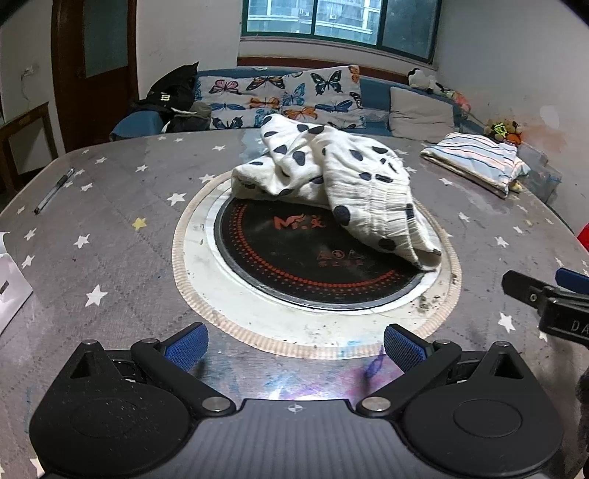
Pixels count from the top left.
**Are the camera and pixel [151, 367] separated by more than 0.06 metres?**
Yes

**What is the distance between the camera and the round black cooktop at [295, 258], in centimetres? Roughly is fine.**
25 centimetres

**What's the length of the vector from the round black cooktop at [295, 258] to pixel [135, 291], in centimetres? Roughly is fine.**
15 centimetres

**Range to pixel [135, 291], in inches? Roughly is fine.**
8 inches

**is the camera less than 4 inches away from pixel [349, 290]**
No

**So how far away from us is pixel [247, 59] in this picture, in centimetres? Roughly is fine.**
172 centimetres

